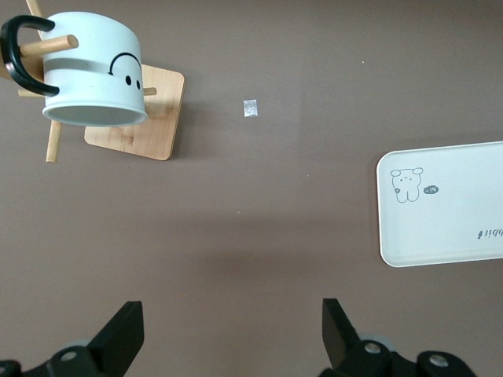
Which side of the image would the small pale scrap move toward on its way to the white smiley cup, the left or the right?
Left
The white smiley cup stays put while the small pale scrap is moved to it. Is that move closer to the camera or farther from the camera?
Closer
